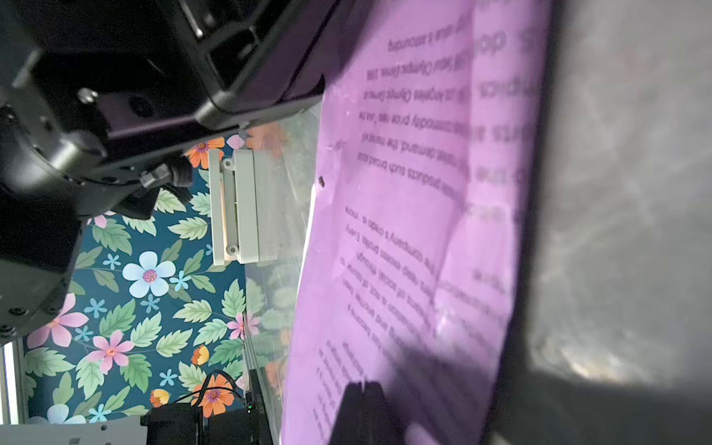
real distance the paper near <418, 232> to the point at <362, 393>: 42 millimetres
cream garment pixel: Not found
